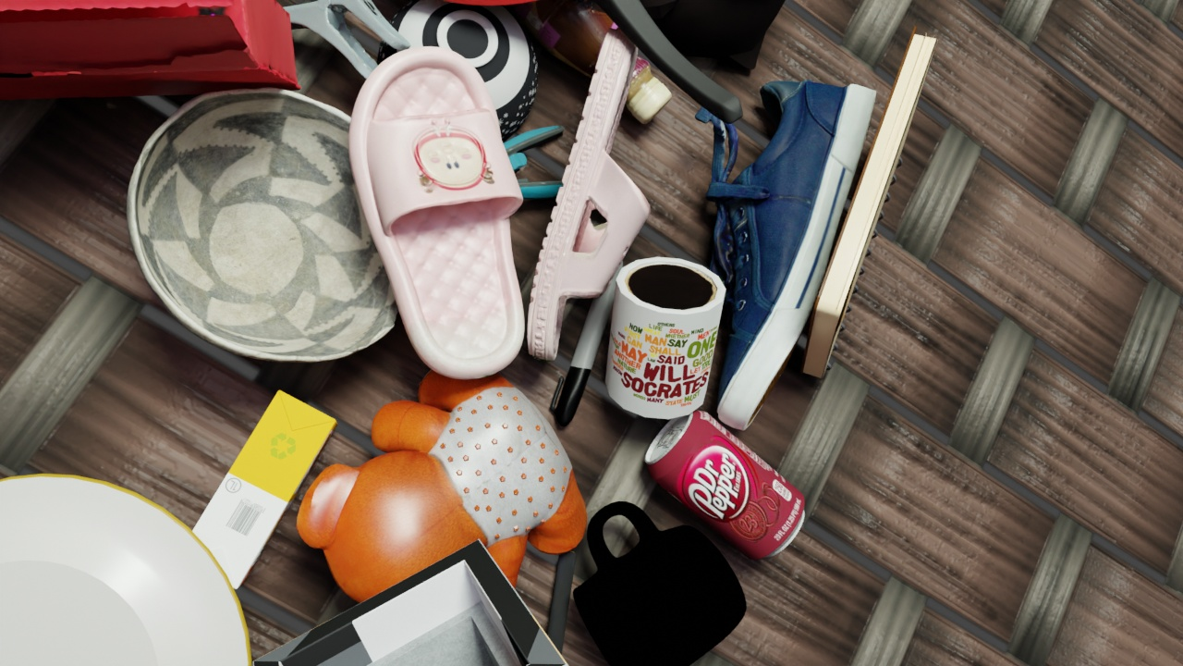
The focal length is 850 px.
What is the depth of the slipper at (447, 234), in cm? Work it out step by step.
Opposite edges: (395, 54), (498, 372)
True size parallel to the image plane ≈ 21.8 cm
Size in pixels = √((498 − 395)² + (372 − 54)²) = 334 px
Distance from the camera = focal length × true size / size in pixels = 850 × 21.8 / 334 = 55.5 cm
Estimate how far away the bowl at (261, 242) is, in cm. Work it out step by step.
Opposite edges: (266, 88), (266, 360)
True size parallel to the image plane ≈ 17.7 cm
Size in pixels = 360 − 88 = 272 px
Distance from the camera = focal length × true size / size in pixels = 850 × 17.7 / 272 = 55.3 cm
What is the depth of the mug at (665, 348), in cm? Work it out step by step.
Opposite edges: (665, 257), (665, 419)
True size parallel to the image plane ≈ 11.8 cm
Size in pixels = 419 − 257 = 162 px
Distance from the camera = focal length × true size / size in pixels = 850 × 11.8 / 162 = 61.9 cm
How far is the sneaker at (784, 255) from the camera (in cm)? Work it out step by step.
Opposite edges: (820, 82), (725, 425)
True size parallel to the image plane ≈ 27.5 cm
Size in pixels = √((820 − 725)² + (425 − 82)²) = 356 px
Distance from the camera = focal length × true size / size in pixels = 850 × 27.5 / 356 = 65.7 cm
